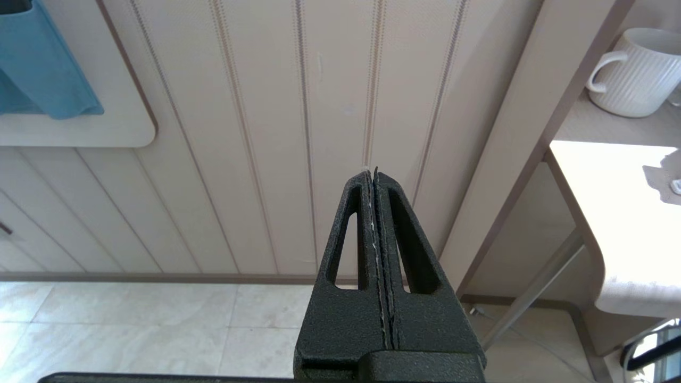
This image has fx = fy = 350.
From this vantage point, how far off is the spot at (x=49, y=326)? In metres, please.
roughly 1.004 meters

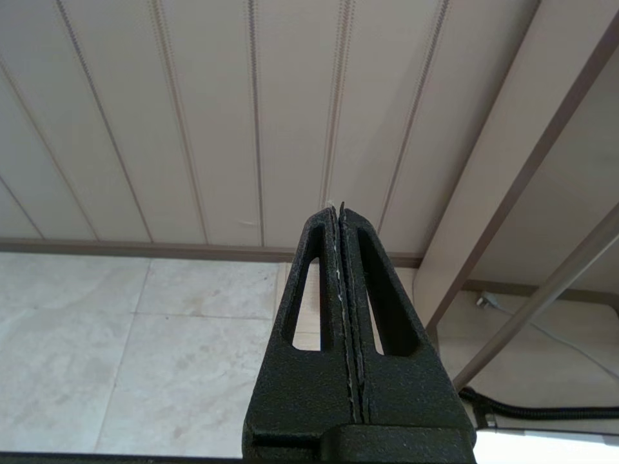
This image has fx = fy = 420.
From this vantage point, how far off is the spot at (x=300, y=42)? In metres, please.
roughly 0.567 meters

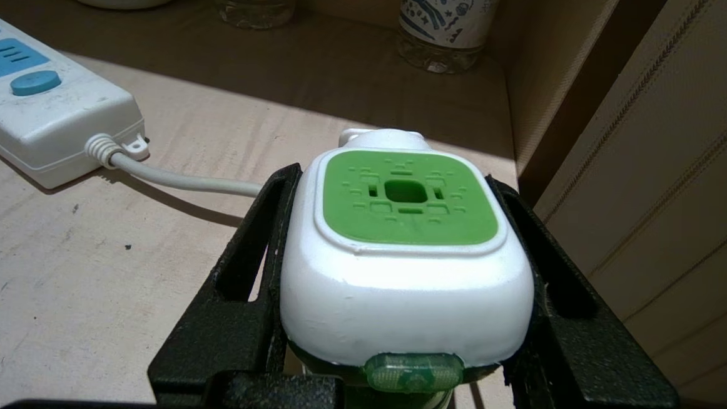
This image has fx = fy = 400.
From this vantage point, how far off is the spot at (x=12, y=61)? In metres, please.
roughly 0.192 meters

